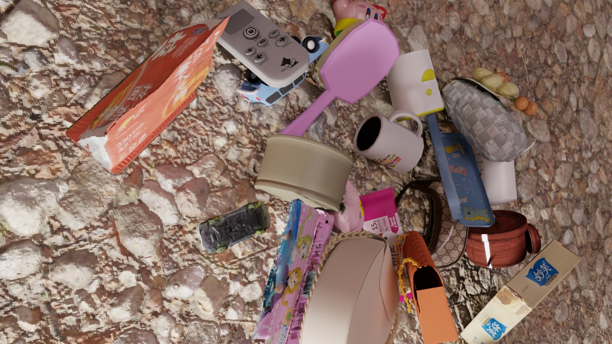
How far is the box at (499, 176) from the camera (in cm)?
86.7
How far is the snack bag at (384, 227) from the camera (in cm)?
74.0
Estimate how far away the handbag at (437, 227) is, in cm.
78.3
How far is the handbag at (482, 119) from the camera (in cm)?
78.4
